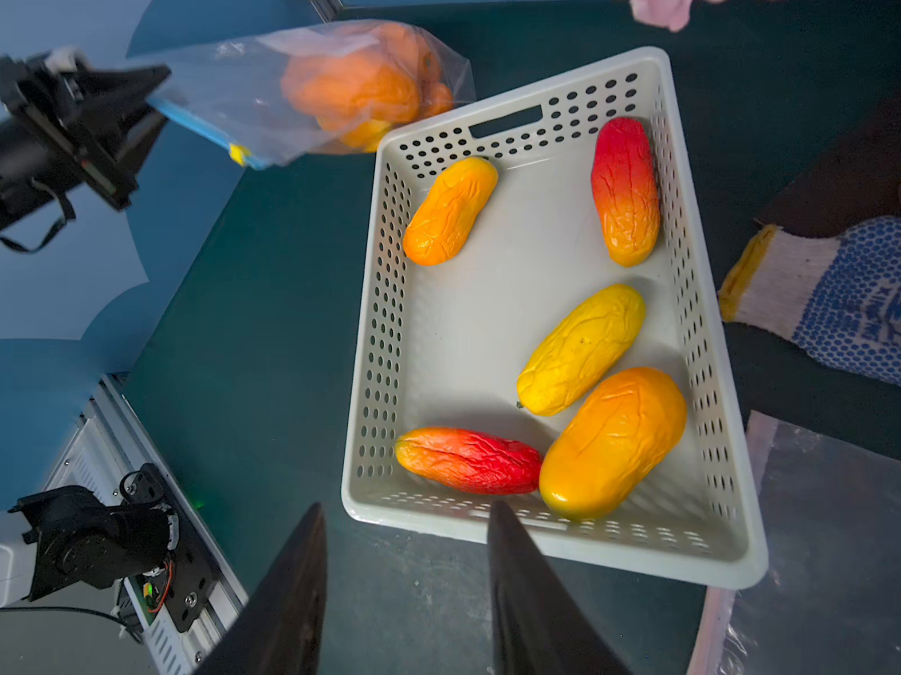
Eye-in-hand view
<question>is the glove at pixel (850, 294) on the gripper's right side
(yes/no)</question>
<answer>Yes.</answer>
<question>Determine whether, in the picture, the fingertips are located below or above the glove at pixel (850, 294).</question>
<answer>In the picture, the fingertips are below the glove at pixel (850, 294).</answer>
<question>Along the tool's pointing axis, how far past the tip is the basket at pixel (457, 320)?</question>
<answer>0.281 metres or so.</answer>
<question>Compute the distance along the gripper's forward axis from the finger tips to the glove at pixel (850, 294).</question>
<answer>I'd say 0.171 metres.</answer>
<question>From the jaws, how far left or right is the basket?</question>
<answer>0.057 metres to the right.</answer>
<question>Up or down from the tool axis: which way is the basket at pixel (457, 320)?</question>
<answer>The gripper should go down.</answer>
